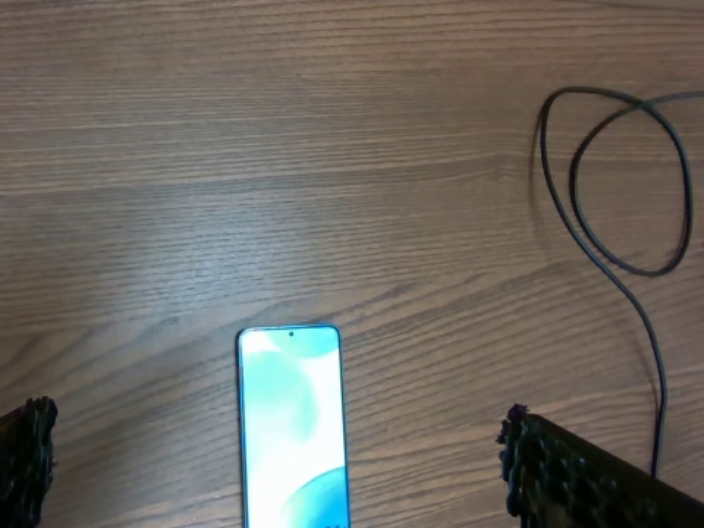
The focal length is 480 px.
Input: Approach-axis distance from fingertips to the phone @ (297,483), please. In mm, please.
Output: Roughly 157 mm.
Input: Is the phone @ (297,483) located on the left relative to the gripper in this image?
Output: No
